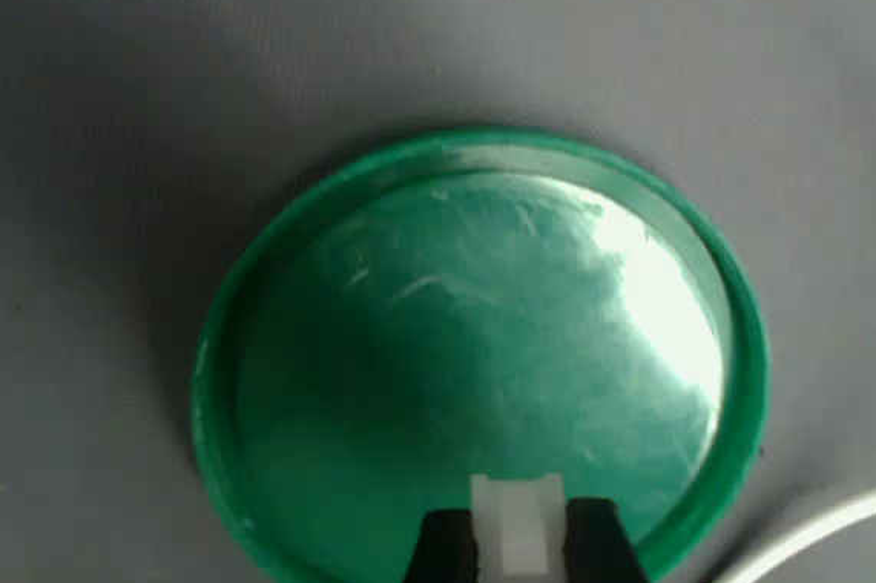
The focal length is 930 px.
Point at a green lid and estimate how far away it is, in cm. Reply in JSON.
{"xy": [461, 367], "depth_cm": 14.2}
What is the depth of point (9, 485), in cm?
15.1
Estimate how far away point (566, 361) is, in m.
0.143
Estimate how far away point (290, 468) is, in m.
0.149
